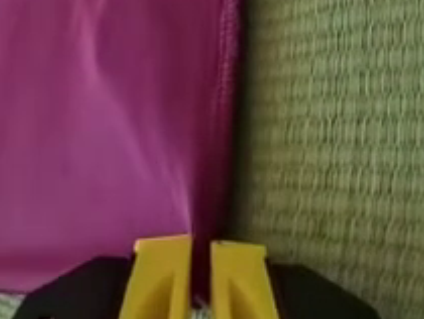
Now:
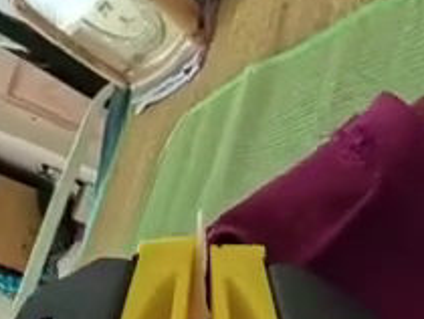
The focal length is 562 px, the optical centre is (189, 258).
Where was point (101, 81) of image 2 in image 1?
out of view
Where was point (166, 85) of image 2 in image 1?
out of view
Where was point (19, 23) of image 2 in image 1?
out of view
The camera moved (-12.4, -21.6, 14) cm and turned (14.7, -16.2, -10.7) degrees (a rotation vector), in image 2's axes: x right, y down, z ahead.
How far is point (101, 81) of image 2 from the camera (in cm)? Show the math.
Match in image 1: out of view, so can't triangulate
Depth ≈ 148.2 cm
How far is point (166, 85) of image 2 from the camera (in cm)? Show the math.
Match in image 1: out of view, so can't triangulate
Depth ≈ 111.9 cm
